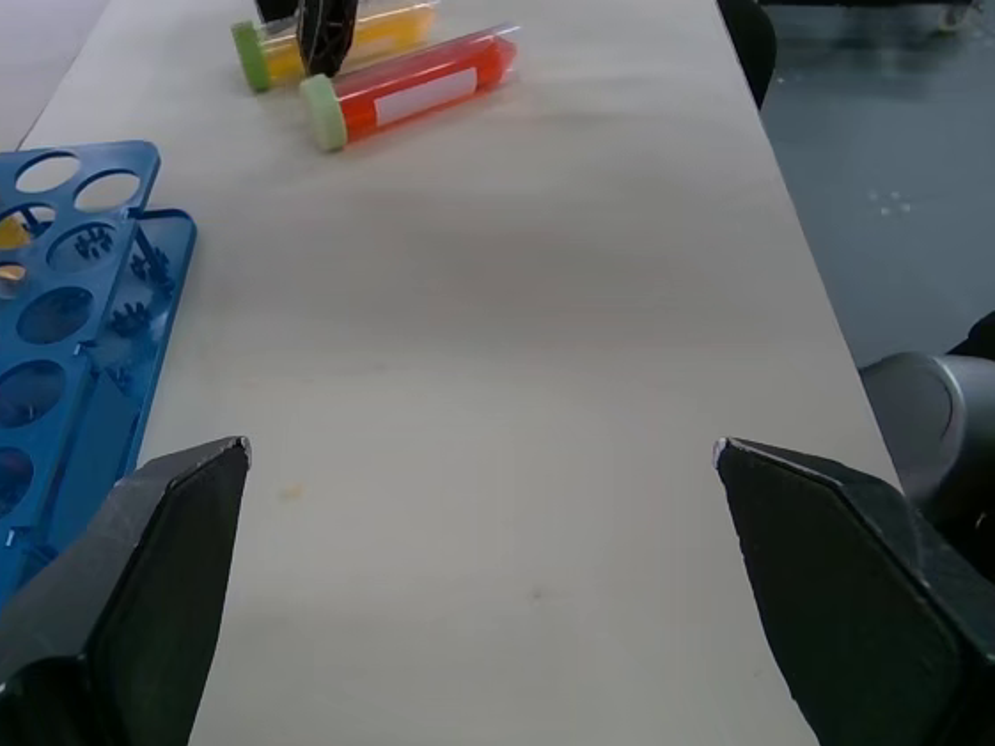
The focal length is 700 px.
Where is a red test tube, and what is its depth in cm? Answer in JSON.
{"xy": [382, 96], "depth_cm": 33.4}
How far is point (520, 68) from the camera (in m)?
0.380
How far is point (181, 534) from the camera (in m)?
0.076
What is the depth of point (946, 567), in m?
0.065
